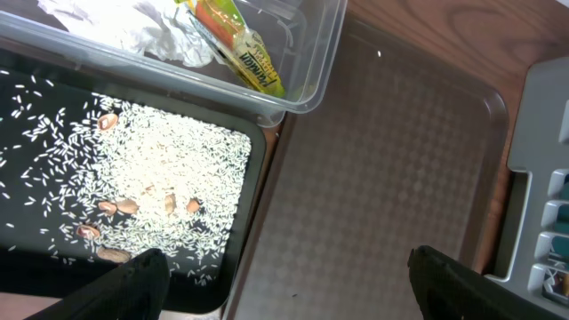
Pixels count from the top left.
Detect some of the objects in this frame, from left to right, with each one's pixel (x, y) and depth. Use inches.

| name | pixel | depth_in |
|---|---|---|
| black tray | [32, 271] | 10.2 |
| brown nut shell | [87, 232] | 10.7 |
| brown nut shell | [107, 122] | 10.9 |
| brown nut shell | [109, 209] | 10.9 |
| brown nut shell | [115, 255] | 11.0 |
| brown nut shell | [129, 206] | 11.1 |
| crumpled white tissue | [154, 27] | 10.2 |
| brown nut shell | [170, 200] | 11.5 |
| brown nut shell | [193, 206] | 11.7 |
| yellow snack wrapper | [220, 22] | 11.1 |
| clear plastic container | [300, 37] | 12.5 |
| brown tray | [401, 152] | 14.4 |

